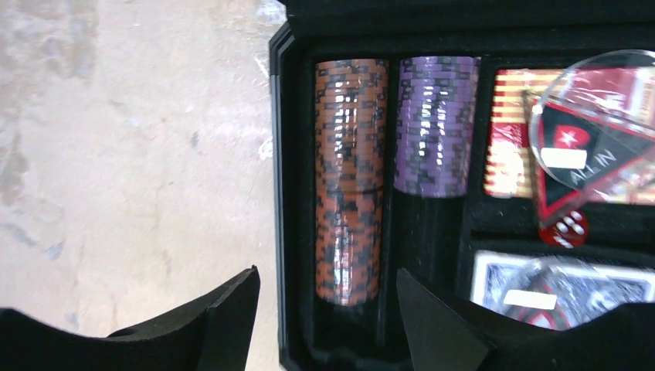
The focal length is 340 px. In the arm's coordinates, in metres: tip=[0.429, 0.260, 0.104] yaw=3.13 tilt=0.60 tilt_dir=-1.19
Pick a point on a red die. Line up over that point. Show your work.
Red die: at (568, 226)
Spot straight below the gripper: (347, 240)
Error right in the picture ≈ 0.116 m
Error up in the picture ≈ 0.010 m
Picture right, in the arm's axes = (cos(yaw), sin(yaw)) = (cos(3.13), sin(3.13)) = (-1.000, 0.012)
Picture up, in the arm's axes = (-sin(yaw), cos(yaw)) = (-0.012, -1.000)
Move = error right * picture right + error up * picture up = 0.116 * (-1.000, 0.012) + 0.010 * (-0.012, -1.000) = (-0.116, -0.009) m
New position = tip + move = (0.429, 0.260) + (-0.116, -0.009) = (0.313, 0.251) m
Distance to move = sqrt((-0.116)^2 + (-0.009)^2) = 0.116 m
Lined up to begin with (within 0.02 m)? 0.116 >= 0.02, so no
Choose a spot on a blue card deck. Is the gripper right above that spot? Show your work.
Blue card deck: at (617, 291)
Spot straight below the gripper: (347, 240)
Error right in the picture ≈ 0.143 m
Error up in the picture ≈ -0.024 m
Picture right, in the arm's axes = (cos(yaw), sin(yaw)) = (cos(3.13), sin(3.13)) = (-1.000, 0.012)
Picture up, in the arm's axes = (-sin(yaw), cos(yaw)) = (-0.012, -1.000)
Move = error right * picture right + error up * picture up = 0.143 * (-1.000, 0.012) + (-0.024) * (-0.012, -1.000) = (-0.143, 0.026) m
New position = tip + move = (0.429, 0.260) + (-0.143, 0.026) = (0.286, 0.286) m
Distance to move = sqrt((-0.143)^2 + 0.026^2) = 0.145 m
Lined up (within 0.02 m)? 0.145 >= 0.02, so no
